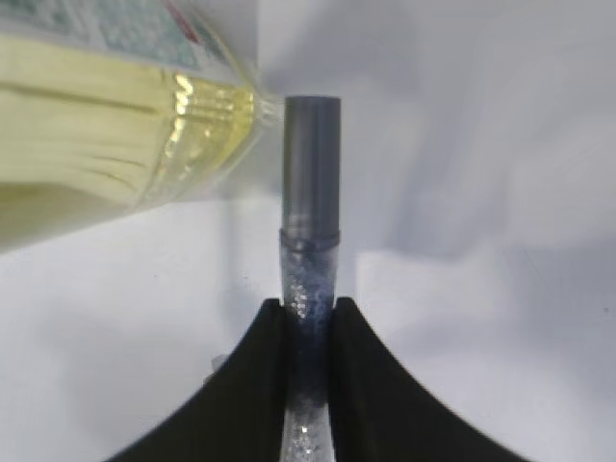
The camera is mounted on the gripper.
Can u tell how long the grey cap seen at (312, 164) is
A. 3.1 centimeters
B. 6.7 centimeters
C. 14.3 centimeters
A
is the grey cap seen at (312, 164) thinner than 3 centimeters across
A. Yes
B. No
A
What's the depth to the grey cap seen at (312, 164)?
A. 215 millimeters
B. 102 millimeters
B
